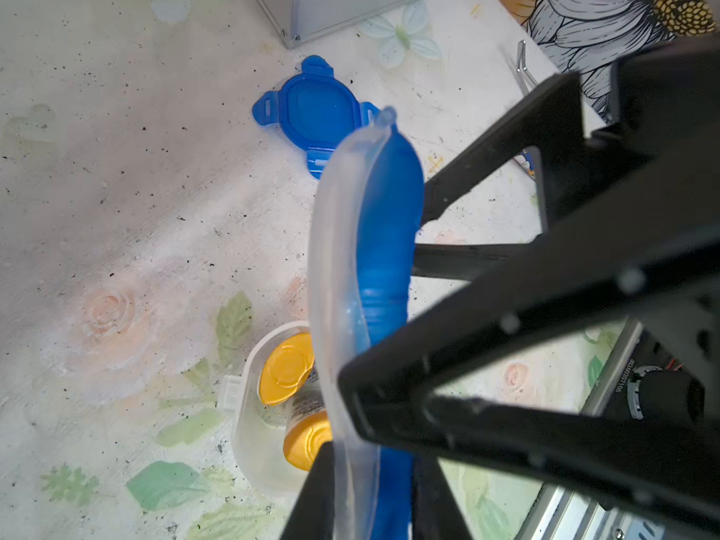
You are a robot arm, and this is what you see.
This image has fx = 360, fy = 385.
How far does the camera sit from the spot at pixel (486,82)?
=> 43.5 cm.
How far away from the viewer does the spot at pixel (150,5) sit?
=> Estimated at 34.8 cm.
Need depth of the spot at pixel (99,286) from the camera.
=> I'd estimate 29.0 cm.
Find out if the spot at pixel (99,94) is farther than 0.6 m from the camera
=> No
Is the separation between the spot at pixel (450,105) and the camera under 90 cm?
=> Yes
